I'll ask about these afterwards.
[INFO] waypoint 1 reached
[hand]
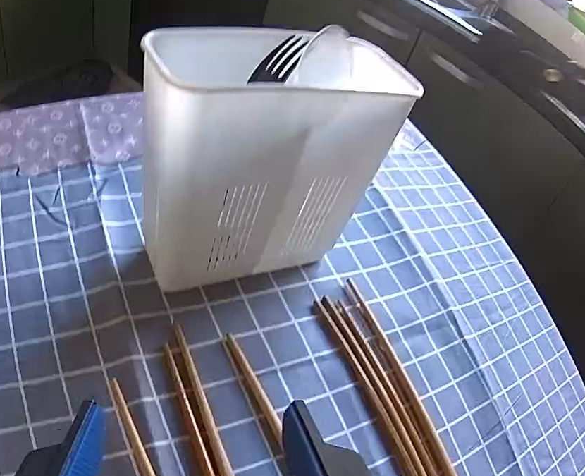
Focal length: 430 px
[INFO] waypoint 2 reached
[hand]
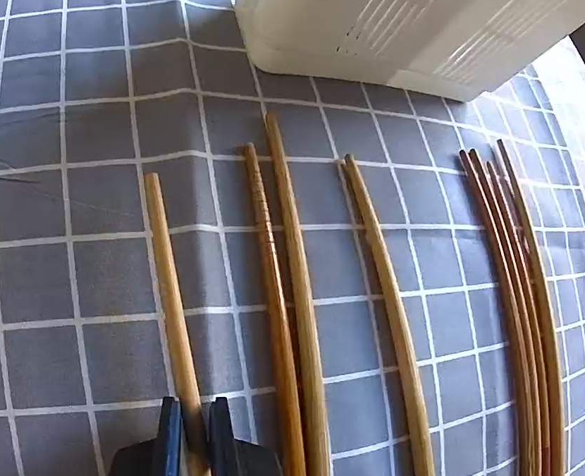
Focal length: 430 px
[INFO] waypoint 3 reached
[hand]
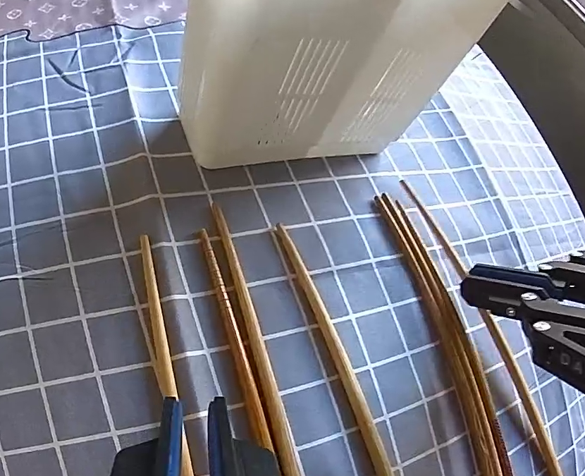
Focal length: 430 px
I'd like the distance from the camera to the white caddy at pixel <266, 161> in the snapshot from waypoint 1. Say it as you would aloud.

twenty-one centimetres

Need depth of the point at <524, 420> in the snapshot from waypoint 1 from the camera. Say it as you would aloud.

thirty centimetres

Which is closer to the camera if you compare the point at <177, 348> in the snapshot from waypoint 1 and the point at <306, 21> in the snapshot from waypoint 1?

the point at <177, 348> in the snapshot from waypoint 1

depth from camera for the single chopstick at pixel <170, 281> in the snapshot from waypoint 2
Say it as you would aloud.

thirteen centimetres

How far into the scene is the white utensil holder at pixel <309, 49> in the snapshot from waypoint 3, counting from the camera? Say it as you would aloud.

seventeen centimetres

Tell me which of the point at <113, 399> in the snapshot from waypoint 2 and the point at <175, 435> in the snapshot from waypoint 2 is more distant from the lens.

the point at <113, 399> in the snapshot from waypoint 2

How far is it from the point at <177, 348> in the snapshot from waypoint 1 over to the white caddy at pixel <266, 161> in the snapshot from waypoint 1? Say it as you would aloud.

thirteen centimetres

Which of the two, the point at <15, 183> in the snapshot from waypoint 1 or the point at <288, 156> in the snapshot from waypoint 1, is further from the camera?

the point at <15, 183> in the snapshot from waypoint 1

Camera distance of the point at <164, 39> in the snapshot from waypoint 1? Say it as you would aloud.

twenty centimetres

